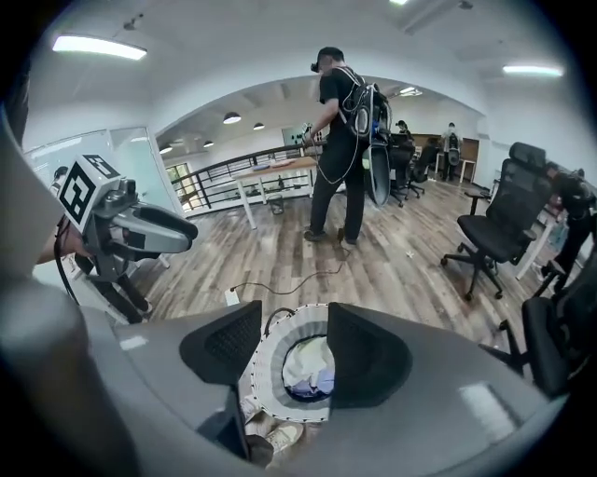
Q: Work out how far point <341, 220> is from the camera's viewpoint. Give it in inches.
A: Approx. 69in
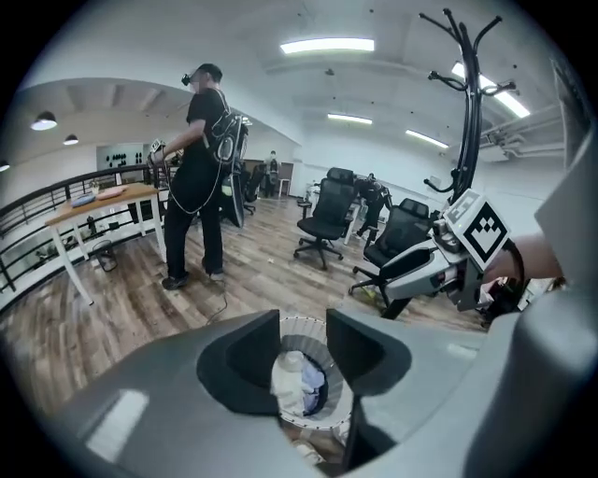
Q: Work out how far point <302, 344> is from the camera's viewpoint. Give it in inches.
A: Approx. 25in
